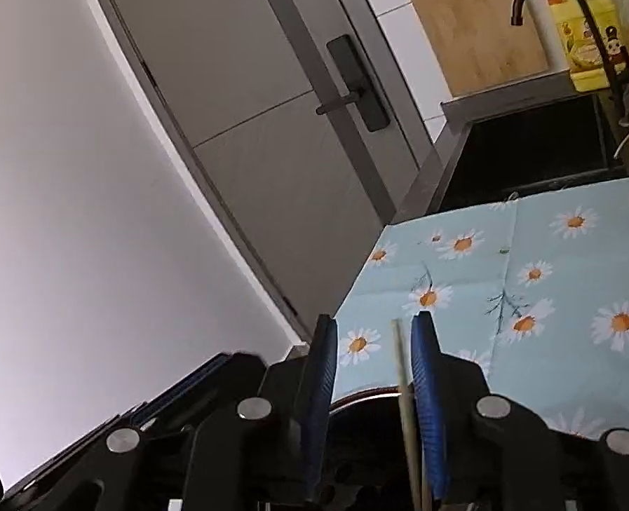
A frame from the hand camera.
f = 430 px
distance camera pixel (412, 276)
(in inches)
21.7 inches
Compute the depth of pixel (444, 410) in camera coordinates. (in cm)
8.3 centimetres
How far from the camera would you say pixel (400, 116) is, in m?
1.100 metres
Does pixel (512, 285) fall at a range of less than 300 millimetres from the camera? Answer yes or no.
no
